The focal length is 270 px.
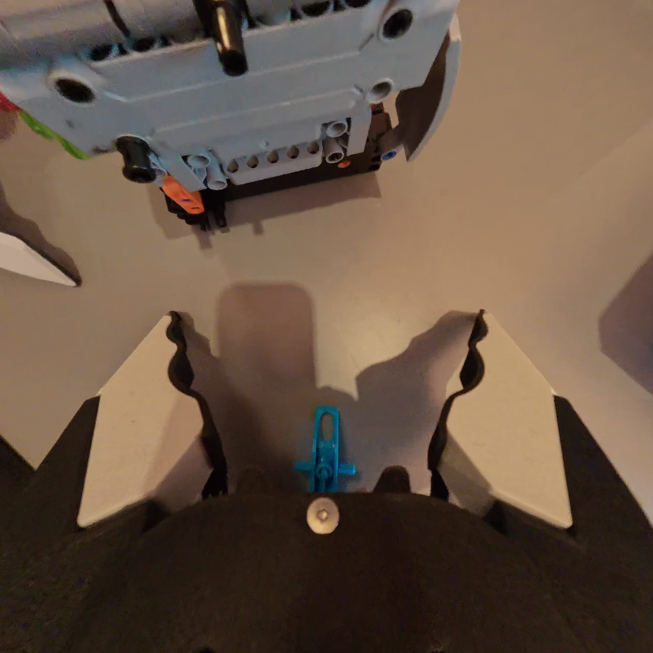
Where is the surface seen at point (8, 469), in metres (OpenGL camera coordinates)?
(-0.152, -0.069, -0.131)

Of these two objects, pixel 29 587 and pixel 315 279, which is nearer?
pixel 29 587

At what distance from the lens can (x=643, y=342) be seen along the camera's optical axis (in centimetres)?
13.9

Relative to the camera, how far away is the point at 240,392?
140 millimetres

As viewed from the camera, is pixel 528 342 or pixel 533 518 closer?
pixel 533 518

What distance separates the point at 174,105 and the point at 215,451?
0.084 m

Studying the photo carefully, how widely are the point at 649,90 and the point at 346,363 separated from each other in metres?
0.217

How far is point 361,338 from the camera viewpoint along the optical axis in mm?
141

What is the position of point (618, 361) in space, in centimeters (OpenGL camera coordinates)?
(14.8, -1.8, -13.9)

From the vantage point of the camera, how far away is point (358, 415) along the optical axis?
0.139 metres

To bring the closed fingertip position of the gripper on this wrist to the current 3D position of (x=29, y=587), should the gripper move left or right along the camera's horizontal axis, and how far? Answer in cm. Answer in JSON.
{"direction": "left", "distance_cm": 4.8}

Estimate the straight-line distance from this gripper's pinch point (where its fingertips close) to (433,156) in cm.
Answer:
9.4

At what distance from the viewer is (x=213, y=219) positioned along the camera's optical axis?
0.144 meters

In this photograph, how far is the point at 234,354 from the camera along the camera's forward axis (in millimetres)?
141

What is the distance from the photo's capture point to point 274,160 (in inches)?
4.14

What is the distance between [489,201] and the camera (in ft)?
0.471

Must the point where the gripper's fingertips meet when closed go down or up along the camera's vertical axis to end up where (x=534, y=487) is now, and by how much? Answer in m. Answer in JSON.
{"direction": "down", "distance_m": 0.049}

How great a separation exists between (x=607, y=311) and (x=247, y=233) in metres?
0.190

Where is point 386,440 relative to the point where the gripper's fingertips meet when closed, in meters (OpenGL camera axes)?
(0.030, -0.072, 0.014)

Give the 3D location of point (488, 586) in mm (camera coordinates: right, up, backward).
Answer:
(25, -40, -42)

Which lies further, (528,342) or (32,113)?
(528,342)

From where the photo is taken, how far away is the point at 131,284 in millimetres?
143

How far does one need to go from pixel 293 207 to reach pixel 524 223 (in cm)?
12.1

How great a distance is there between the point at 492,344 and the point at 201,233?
0.475 ft
